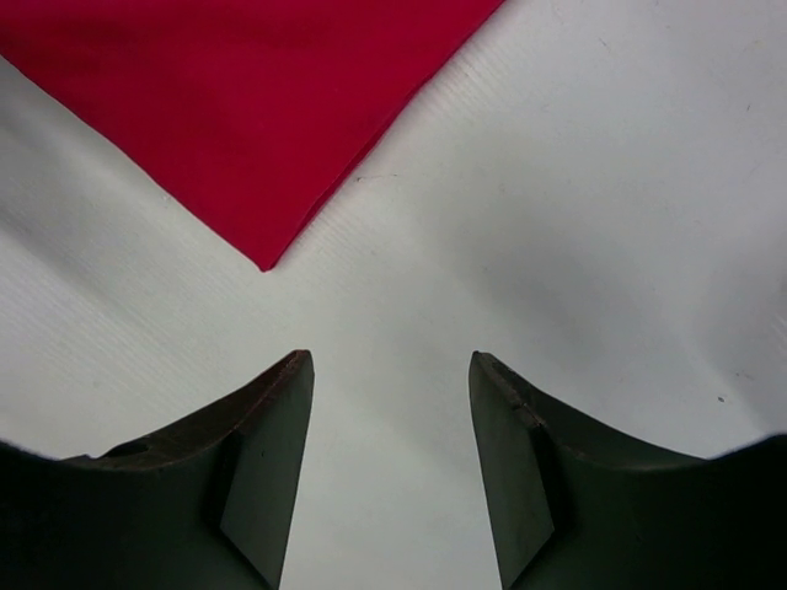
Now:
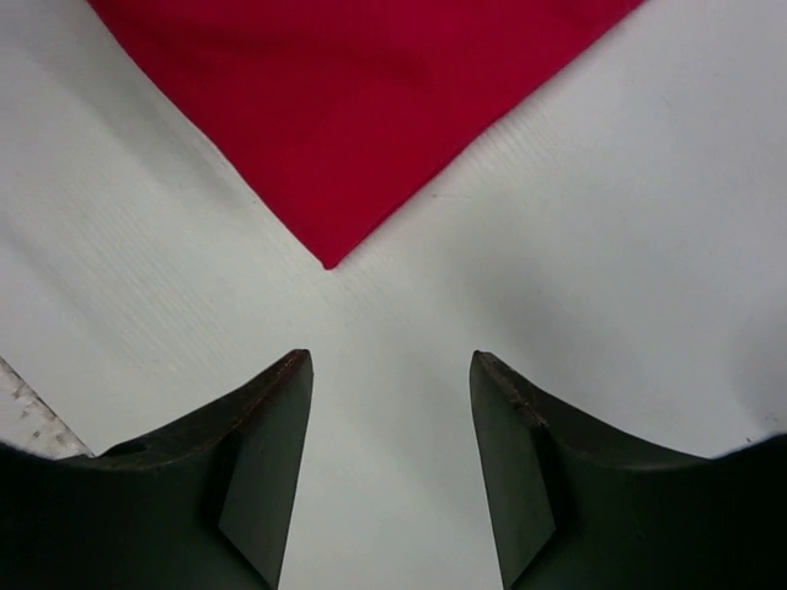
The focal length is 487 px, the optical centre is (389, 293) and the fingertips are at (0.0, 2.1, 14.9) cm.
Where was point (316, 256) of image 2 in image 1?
[250, 258]
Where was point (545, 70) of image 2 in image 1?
[463, 23]
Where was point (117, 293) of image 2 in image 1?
[41, 318]
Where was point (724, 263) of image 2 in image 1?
[682, 218]
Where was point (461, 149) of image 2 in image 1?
[386, 127]
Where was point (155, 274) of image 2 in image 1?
[77, 295]
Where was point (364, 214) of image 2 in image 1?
[292, 208]
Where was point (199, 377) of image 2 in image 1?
[146, 396]
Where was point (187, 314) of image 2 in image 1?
[120, 332]
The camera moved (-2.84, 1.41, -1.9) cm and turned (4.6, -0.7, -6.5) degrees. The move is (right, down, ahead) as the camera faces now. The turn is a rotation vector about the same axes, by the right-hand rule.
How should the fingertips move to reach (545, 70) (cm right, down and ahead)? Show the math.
Same point in image 1: (463, 23)
Lens distortion: small
With the camera's turn undone = (463, 23) rotated by (-4.6, 0.7, 6.5) degrees = (493, 81)
Disparity in x = 493 − 545 = -52 px
Pixels from centre = 493 − 389 = 104 px
Depth = (focal length × move right − pixels from centre × move ahead) ÷ disparity = (487 × (-2.84) − 104 × (-1.9)) ÷ (-52) = (-1383.08 − (-197.6)) ÷ (-52) = -1185.48 ÷ (-52) = 22.8 cm
Right of the camera ≈ 7.4 cm
Down from the camera ≈ -10.5 cm
Offset = (right, down, depth) − fingertips = (7.4, -10.5, 22.8) − (0.0, 2.1, 14.9) = (7.4, -12.6, 7.9) cm
If I closed now, would that point be between the fingertips? no
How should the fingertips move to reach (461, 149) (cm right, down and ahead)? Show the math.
Same point in image 1: (386, 127)
Lens distortion: small
With the camera's turn undone = (386, 127) rotated by (-4.6, 0.7, 6.5) degrees = (408, 170)
Disparity in x = 408 − 461 = -53 px
Pixels from centre = 408 − 389 = 19 px
Depth = (focal length × move right − pixels from centre × move ahead) ÷ disparity = (487 × (-2.84) − 19 × (-1.9)) ÷ (-53) = (-1383.08 − (-36.1)) ÷ (-53) = -1346.98 ÷ (-53) = 25.4 cm
Right of the camera = (x − centre x) × depth ÷ focal length = (461 − 389) × 25.4 ÷ 487 = 3.8 cm
Down from the camera = (y − centre y) × depth ÷ focal length = (149 − 293) × 25.4 ÷ 487 = -7.5 cm
Offset = (right, down, depth) − fingertips = (3.8, -7.5, 25.4) − (0.0, 2.1, 14.9) = (3.8, -9.6, 10.5) cm
If I closed now, would that point be between the fingertips? no
